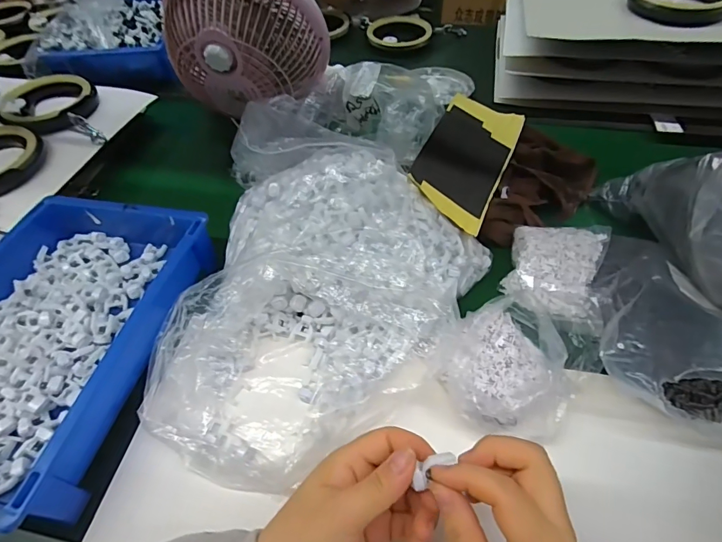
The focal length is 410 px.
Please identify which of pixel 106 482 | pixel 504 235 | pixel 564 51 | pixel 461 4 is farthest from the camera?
pixel 461 4

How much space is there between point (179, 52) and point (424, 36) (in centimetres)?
46.5

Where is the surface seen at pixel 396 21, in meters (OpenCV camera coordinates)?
(0.071, -0.490, 0.813)

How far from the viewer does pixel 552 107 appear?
0.67 metres

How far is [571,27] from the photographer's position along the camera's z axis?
0.58 m

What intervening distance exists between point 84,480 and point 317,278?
0.824 feet

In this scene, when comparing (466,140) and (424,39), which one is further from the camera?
(424,39)

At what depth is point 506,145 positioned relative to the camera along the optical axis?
0.51 meters

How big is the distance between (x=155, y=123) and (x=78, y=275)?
1.091 ft

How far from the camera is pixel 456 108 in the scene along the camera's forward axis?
0.53m

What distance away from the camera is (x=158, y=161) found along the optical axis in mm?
701

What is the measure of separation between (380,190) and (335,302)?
13.6 cm

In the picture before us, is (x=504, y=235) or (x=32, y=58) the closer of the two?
(x=504, y=235)

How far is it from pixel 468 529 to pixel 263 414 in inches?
8.15

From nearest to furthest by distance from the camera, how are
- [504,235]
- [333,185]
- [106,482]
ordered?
1. [106,482]
2. [333,185]
3. [504,235]

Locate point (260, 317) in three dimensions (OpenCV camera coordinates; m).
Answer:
(-0.098, 0.045, 0.402)

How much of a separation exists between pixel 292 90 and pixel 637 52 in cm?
49.5

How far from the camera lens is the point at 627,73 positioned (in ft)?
2.04

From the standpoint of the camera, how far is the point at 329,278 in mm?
362

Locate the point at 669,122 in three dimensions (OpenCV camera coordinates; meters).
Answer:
(0.444, -0.213, 0.594)

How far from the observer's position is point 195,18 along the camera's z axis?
1.624 ft

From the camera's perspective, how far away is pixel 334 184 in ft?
1.41

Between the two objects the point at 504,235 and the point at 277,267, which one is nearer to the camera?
the point at 277,267
